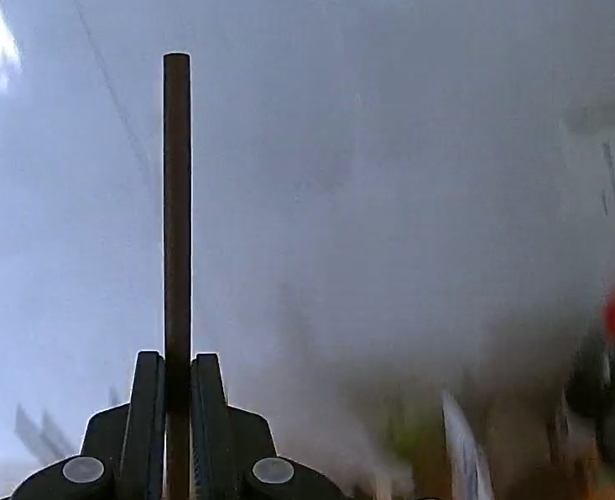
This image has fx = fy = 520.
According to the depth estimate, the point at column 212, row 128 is 28.2 centimetres from the camera.
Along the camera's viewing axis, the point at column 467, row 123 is 29.2 centimetres out.
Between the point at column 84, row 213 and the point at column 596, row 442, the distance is 41.4 centimetres.
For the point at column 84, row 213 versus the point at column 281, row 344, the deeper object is the point at column 281, row 344.
